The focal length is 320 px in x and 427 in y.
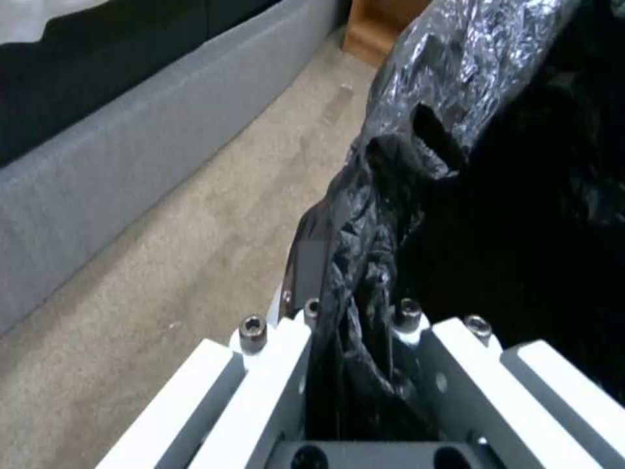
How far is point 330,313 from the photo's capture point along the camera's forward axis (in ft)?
0.31

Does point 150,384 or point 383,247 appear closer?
point 383,247

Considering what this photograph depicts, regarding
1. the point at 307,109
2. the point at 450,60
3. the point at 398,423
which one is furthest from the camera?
the point at 307,109

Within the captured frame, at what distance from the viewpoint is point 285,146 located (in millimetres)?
801

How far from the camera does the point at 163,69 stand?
20.78 inches

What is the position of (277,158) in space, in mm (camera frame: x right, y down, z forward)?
(-87, -136, 769)

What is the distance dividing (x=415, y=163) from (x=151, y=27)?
0.51 meters

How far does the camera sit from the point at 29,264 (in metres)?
0.42

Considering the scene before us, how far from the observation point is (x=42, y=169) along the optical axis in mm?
385

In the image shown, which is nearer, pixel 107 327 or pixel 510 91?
pixel 510 91

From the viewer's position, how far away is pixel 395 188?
0.359 feet

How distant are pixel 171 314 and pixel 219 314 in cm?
7.4

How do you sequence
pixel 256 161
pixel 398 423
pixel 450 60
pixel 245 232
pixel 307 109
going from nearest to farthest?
1. pixel 398 423
2. pixel 450 60
3. pixel 245 232
4. pixel 256 161
5. pixel 307 109

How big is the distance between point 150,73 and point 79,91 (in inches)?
4.73

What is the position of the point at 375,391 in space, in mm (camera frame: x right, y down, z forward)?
(17, 33, 88)

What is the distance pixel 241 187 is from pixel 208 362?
2.076ft

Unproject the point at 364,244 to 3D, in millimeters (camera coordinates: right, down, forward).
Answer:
(16, 3, 100)

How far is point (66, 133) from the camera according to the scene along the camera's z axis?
1.337 ft

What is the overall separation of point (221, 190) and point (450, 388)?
2.098 feet

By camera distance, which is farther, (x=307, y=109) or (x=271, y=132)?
(x=307, y=109)

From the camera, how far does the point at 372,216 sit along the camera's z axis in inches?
4.08

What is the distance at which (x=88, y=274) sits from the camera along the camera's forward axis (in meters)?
0.51
